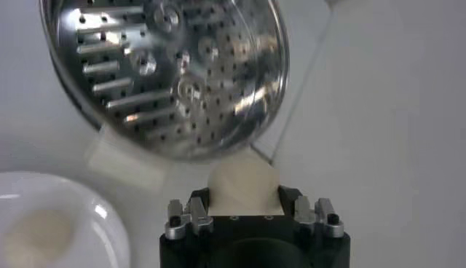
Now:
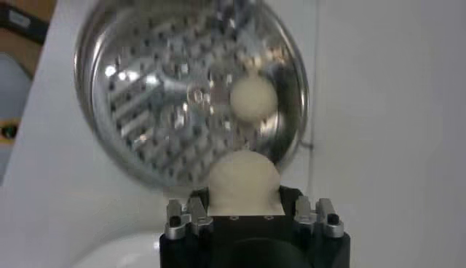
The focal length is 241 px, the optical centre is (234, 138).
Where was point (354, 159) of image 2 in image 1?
[304, 185]
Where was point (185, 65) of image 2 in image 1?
[175, 18]
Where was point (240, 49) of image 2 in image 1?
[236, 31]
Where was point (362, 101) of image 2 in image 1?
[329, 134]
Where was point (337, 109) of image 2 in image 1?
[305, 135]
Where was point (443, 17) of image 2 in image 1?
[419, 82]
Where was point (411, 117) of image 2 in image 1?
[367, 159]
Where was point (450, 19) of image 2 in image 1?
[423, 85]
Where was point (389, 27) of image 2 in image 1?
[374, 77]
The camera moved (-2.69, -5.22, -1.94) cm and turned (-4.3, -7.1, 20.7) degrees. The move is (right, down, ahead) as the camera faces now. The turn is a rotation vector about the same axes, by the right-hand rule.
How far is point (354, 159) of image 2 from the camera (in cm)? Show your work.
Match in image 1: (304, 185)
Lens distortion: small
Corrected for the turn = (304, 185) rotated by (4.3, 7.1, -20.7) degrees = (346, 134)
Disparity in y = 134 - 159 = -25 px
Pixels from centre = 134 - 138 = -4 px
Depth = (focal length * move down - pixels from centre * move ahead) / disparity = (241 * (-5.22) - (-4) * (-1.94)) / (-25) = (-1258.02 - 7.76) / (-25) = -1265.78 / (-25) = 50.6 cm
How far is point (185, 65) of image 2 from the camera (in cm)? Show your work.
Match in image 1: (175, 18)
Lens distortion: small
Corrected for the turn = (175, 18) rotated by (4.3, 7.1, -20.7) degrees = (162, 23)
Disparity in y = 23 - 65 = -42 px
Pixels from centre = 23 - 138 = -115 px
Depth = (focal length * move down - pixels from centre * move ahead) / disparity = (241 * (-5.22) - (-115) * (-1.94)) / (-42) = (-1258.02 - 223.1) / (-42) = -1481.12 / (-42) = 35.3 cm
